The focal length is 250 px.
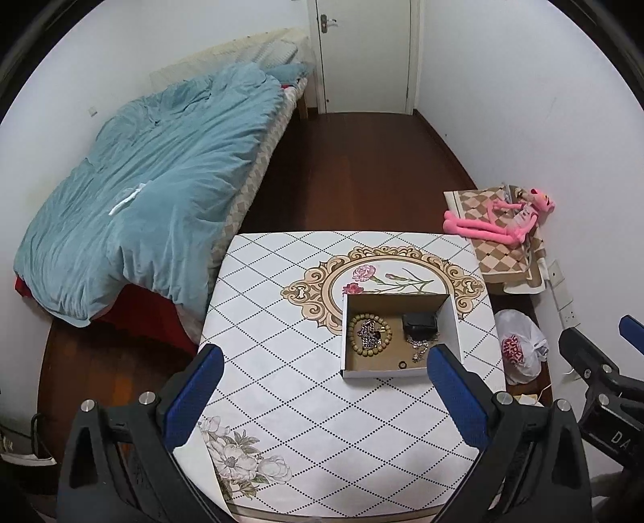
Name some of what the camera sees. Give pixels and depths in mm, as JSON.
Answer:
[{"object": "box", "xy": [453, 322], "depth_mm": 344}]

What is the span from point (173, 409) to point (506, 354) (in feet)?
2.919

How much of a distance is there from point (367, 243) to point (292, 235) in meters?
0.169

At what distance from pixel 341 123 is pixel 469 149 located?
1170 mm

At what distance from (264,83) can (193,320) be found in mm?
1326

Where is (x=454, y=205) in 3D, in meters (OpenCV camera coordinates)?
(0.548, -0.287, 0.912)

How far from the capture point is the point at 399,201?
49.95 inches

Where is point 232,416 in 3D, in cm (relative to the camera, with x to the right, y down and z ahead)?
(-15.2, 23.9, 34.3)

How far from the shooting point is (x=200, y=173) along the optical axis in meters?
0.507

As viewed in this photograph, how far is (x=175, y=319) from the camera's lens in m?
0.514

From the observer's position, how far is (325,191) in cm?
133.9

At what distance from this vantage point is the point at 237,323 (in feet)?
1.440

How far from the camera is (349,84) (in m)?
1.773

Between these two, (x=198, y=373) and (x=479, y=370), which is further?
(x=479, y=370)

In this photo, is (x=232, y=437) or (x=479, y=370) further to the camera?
(x=479, y=370)

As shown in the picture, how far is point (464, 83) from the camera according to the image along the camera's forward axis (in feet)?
3.225

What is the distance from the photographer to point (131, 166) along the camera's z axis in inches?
26.81

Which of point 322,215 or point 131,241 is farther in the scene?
point 322,215
